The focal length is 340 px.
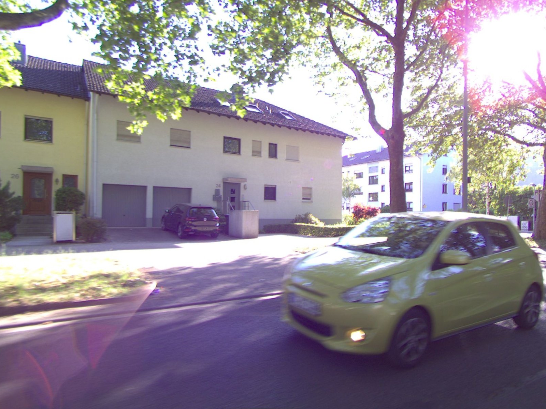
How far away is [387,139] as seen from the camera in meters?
11.6

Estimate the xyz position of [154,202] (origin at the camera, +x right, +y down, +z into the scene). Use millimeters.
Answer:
(-6553, -112, 18429)

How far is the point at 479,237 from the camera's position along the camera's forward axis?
15.5 ft

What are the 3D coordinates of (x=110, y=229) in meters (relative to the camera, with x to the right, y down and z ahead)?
(-7.32, 1.09, 14.93)

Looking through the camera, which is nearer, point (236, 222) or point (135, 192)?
point (236, 222)

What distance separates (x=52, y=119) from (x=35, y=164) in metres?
2.52

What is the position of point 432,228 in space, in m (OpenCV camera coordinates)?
(2.52, 0.36, 5.36)

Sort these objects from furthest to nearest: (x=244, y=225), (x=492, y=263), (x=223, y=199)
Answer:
(x=223, y=199) > (x=244, y=225) > (x=492, y=263)

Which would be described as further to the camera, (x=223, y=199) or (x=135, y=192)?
(x=223, y=199)

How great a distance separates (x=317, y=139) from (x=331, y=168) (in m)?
2.43

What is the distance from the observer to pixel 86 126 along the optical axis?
17639mm

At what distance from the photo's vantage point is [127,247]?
1000cm

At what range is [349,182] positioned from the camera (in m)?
40.2

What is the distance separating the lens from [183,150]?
19057 millimetres

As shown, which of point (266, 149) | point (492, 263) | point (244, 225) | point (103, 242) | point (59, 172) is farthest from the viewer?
point (266, 149)

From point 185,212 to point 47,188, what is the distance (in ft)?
27.3

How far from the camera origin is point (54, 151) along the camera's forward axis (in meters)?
16.9

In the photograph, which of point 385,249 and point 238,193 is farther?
point 238,193

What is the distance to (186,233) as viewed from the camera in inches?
593

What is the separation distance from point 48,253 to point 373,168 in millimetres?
54641

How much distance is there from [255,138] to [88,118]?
9.56 meters

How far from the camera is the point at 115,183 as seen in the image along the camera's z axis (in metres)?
17.4

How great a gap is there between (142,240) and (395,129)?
9.77m
